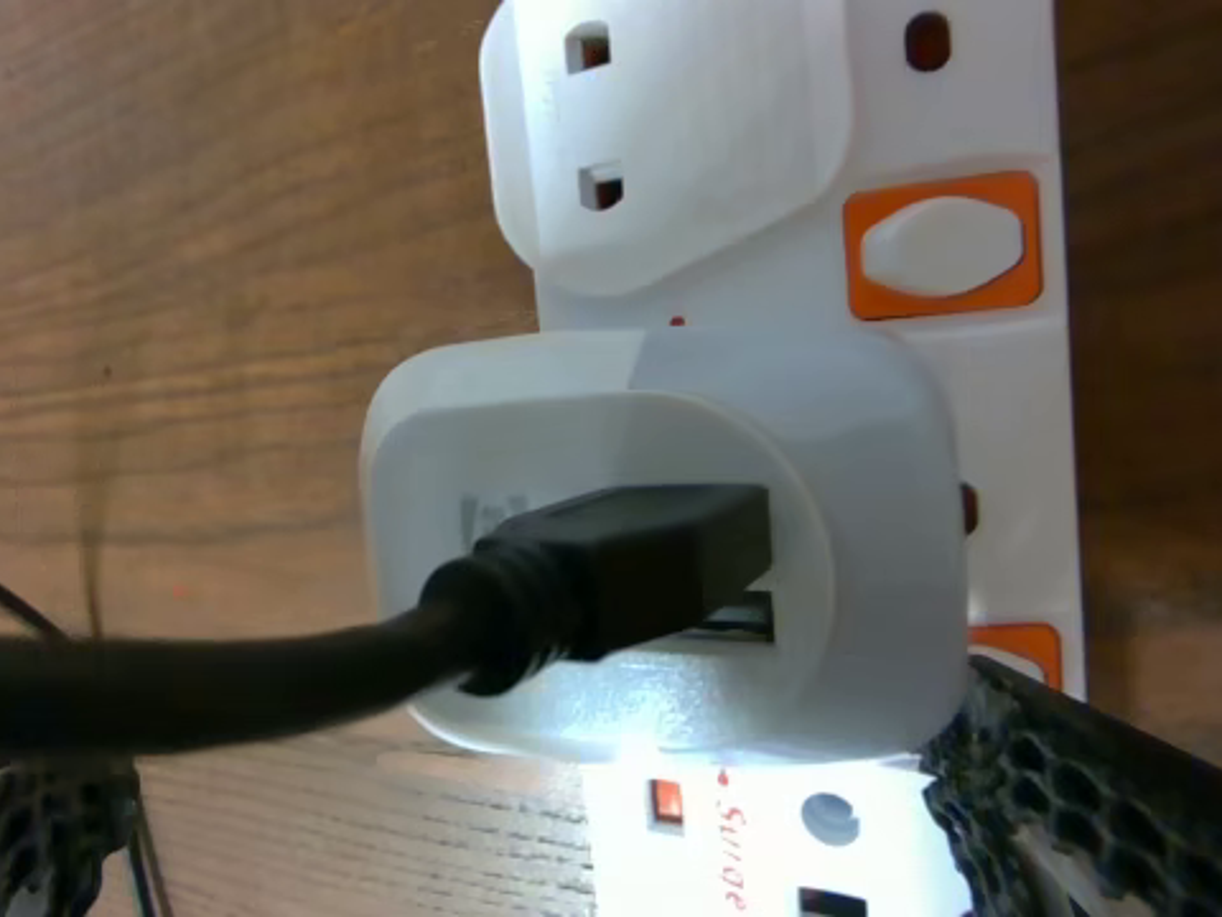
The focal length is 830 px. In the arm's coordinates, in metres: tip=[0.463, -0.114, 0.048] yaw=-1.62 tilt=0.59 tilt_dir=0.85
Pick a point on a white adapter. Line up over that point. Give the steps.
White adapter: at (877, 548)
Spot straight below the gripper: (494, 753)
Gap right in the picture ≈ 0.039 m
Gap up in the picture ≈ 0.028 m
Picture right, in the arm's axes = (cos(yaw), sin(yaw)) = (cos(-1.62), sin(-1.62)) = (-0.049, -0.999)
Picture up, in the arm's axes = (-sin(yaw), cos(yaw)) = (0.999, -0.049)
Move = gap right · picture right + gap up · picture up = 0.039 · (-0.049, -0.999) + 0.028 · (0.999, -0.049) = (0.026, -0.040) m
Target = tip + move = (0.463, -0.114) + (0.026, -0.040) = (0.489, -0.154) m
Length of the move = √(0.026² + (-0.040)²) = 0.048 m
Already lined up (within 0.02 m)? 0.048 ≥ 0.02, so no
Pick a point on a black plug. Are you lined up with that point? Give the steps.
Black plug: at (614, 574)
Spot straight below the gripper: (494, 753)
Gap right in the picture ≈ 0.026 m
Gap up in the picture ≈ 0.030 m
Picture right, in the arm's axes = (cos(yaw), sin(yaw)) = (cos(-1.62), sin(-1.62)) = (-0.049, -0.999)
Picture up, in the arm's axes = (-sin(yaw), cos(yaw)) = (0.999, -0.049)
Move = gap right · picture right + gap up · picture up = 0.026 · (-0.049, -0.999) + 0.030 · (0.999, -0.049) = (0.029, -0.027) m
Target = tip + move = (0.463, -0.114) + (0.029, -0.027) = (0.492, -0.141) m
Length of the move = √(0.029² + (-0.027)²) = 0.040 m
Lined up (within 0.02 m)? 0.040 ≥ 0.02, so no
